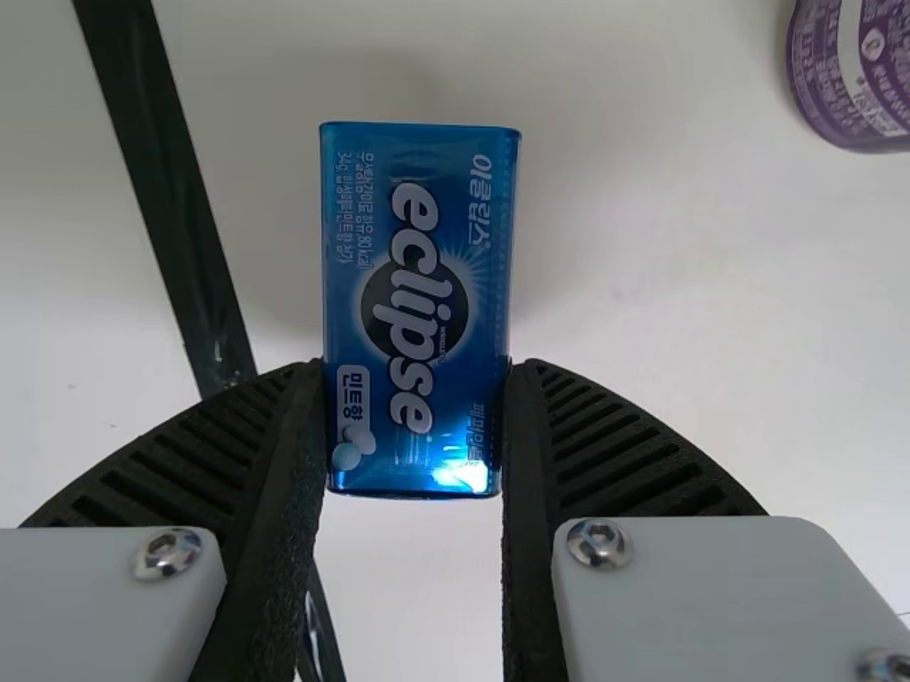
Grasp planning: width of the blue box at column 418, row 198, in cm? about 3.5cm
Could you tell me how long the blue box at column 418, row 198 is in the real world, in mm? about 71mm
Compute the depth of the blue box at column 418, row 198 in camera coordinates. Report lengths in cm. about 10.1cm
